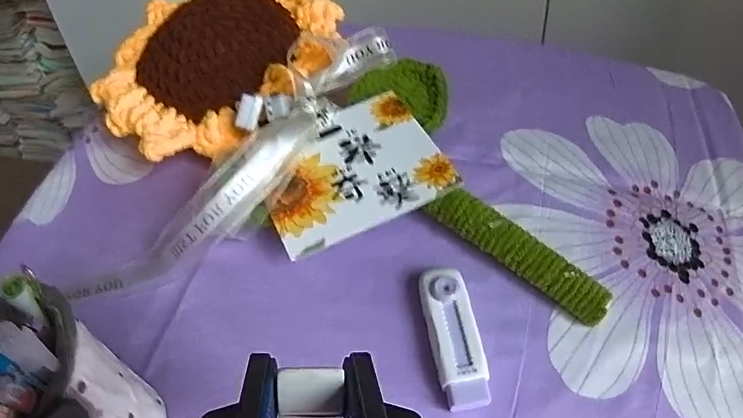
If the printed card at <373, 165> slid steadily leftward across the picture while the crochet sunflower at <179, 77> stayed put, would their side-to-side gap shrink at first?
yes
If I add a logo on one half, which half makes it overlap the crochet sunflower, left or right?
left
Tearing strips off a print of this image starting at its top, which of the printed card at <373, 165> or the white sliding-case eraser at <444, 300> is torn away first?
the printed card
